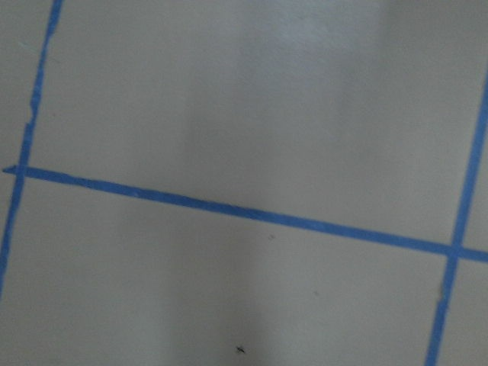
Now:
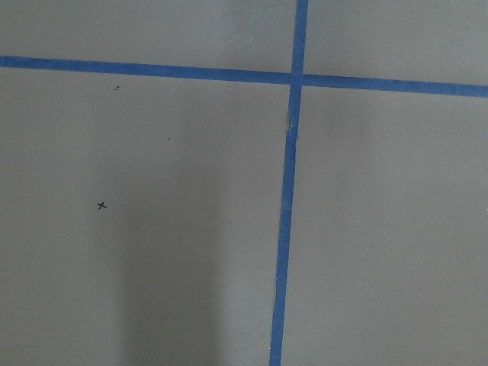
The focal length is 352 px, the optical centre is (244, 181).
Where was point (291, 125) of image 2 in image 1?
[443, 296]
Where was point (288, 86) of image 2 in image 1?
[446, 256]
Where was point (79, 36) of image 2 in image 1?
[239, 181]
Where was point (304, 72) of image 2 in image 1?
[463, 244]
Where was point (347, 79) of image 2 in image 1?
out of view
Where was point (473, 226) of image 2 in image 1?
out of view
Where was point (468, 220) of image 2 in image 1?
out of view
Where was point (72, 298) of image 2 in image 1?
out of view
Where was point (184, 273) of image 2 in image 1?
out of view
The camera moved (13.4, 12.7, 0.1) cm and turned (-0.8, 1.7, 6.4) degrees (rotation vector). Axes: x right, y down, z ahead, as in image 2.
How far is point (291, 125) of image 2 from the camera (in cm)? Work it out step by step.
In image 1: (443, 296)
Lens distortion: small
With the camera's turn undone = (443, 296) rotated by (0.8, -1.7, -6.4) degrees = (440, 267)
Disparity in x = 440 - 291 = 149 px
Pixels from centre = 440 - 244 = 196 px
Depth = (focal length · move right - pixels from centre · move ahead) / disparity = (352 · 13.4 - 196 · 0.1) / 149 = (4716.8 - 19.6) / 149 = 4697.2 / 149 = 31.5 cm
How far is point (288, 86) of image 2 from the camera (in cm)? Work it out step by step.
In image 1: (446, 256)
Lens distortion: small
With the camera's turn undone = (446, 256) rotated by (0.8, -1.7, -6.4) degrees = (439, 228)
Disparity in x = 439 - 288 = 151 px
Pixels from centre = 439 - 244 = 195 px
Depth = (focal length · move right - pixels from centre · move ahead) / disparity = (352 · 13.4 - 195 · 0.1) / 151 = (4716.8 - 19.5) / 151 = 4697.3 / 151 = 31.1 cm
